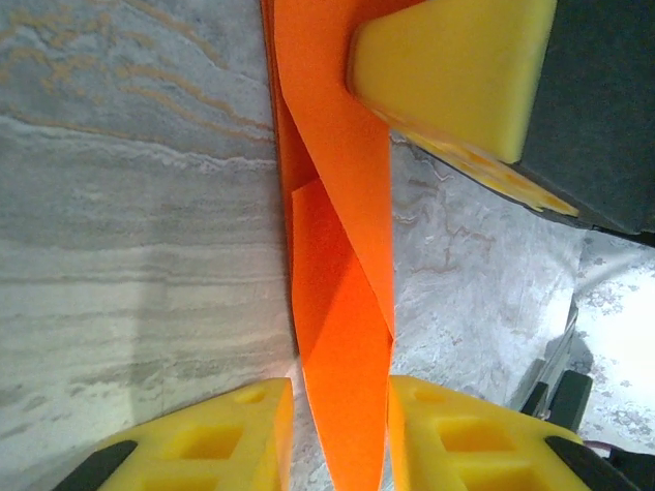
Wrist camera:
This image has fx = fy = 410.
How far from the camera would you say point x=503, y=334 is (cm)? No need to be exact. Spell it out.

Twenty-seven centimetres.

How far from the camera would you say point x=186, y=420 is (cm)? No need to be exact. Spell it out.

Seven centimetres.

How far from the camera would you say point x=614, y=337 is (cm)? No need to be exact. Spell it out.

Fifty-eight centimetres.

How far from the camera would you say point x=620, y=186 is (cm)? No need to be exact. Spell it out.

Eight centimetres.

